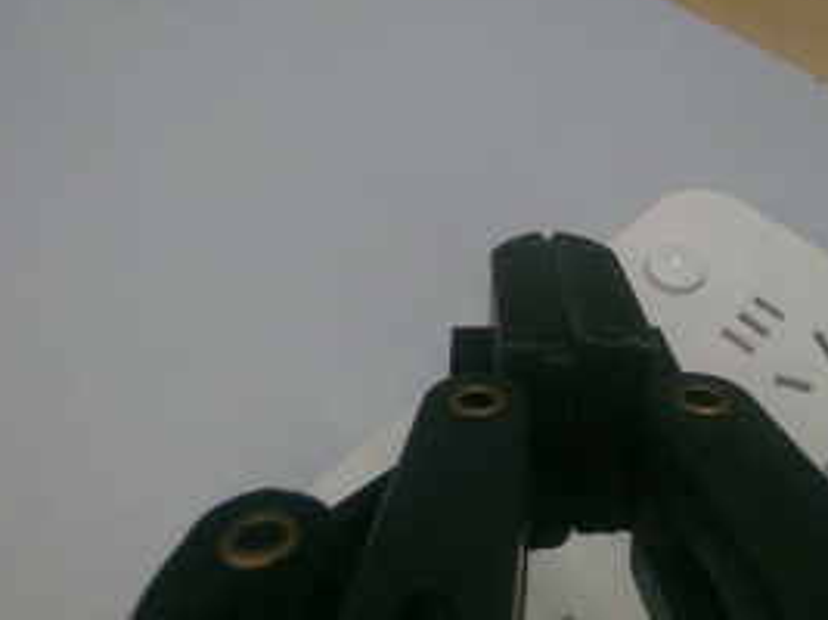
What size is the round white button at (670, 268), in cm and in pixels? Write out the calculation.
Physical size ≈ 1.4 cm
Opposite edges: (646, 268), (705, 268)
Size in the image = 705 − 646 = 59 px
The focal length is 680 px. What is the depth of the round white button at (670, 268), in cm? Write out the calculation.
Depth = focal length × physical size ÷ size in the image = 680 × 1.4 ÷ 59 = 16.1 cm
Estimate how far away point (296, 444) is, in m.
0.17
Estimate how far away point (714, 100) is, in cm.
25.2
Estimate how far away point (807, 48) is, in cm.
29.4
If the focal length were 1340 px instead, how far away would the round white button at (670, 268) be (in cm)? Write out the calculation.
Depth = focal length × physical size ÷ size in the image = 1340 × 1.4 ÷ 59 = 31.8 cm
